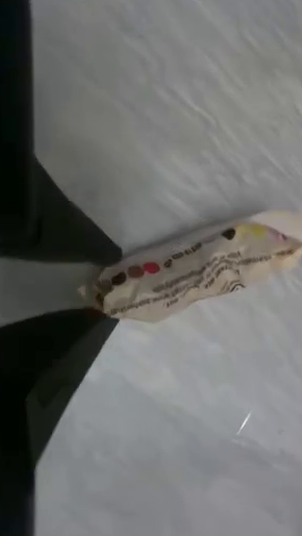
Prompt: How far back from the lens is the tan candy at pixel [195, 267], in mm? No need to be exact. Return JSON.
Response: {"result_mm": 97}

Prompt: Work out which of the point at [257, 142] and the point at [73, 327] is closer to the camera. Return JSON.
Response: {"result": "point at [73, 327]"}

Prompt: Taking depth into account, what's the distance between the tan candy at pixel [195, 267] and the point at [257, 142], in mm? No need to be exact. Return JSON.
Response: {"result_mm": 60}

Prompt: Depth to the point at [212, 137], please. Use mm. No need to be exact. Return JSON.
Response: {"result_mm": 119}

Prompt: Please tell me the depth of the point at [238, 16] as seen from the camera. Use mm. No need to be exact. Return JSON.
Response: {"result_mm": 117}

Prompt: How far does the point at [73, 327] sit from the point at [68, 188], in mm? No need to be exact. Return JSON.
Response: {"result_mm": 46}

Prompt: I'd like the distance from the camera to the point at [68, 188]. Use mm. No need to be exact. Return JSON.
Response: {"result_mm": 107}

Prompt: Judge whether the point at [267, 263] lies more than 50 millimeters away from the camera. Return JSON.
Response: {"result": true}

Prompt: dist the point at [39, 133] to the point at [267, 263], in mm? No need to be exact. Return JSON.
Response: {"result_mm": 81}

